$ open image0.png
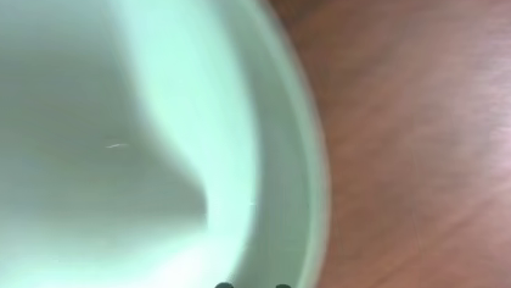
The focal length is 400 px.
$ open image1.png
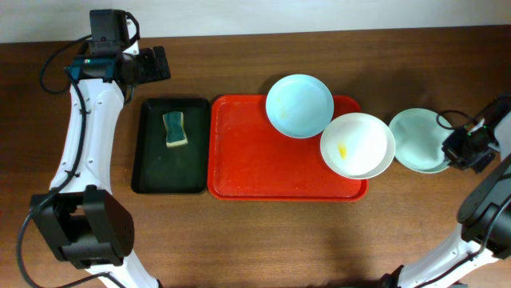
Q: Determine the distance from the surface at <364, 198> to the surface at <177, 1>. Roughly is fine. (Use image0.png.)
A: 3 inches.
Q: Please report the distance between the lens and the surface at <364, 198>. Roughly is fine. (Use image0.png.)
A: 5 inches.
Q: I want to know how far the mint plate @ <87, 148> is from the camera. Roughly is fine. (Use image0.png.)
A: 5 inches.
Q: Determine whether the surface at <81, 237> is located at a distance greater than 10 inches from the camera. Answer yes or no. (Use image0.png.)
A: No.
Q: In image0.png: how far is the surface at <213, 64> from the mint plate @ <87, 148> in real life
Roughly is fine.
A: 2 inches.
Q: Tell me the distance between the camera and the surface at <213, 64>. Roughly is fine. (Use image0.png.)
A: 4 inches.
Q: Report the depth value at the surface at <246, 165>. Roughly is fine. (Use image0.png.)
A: 5 inches.
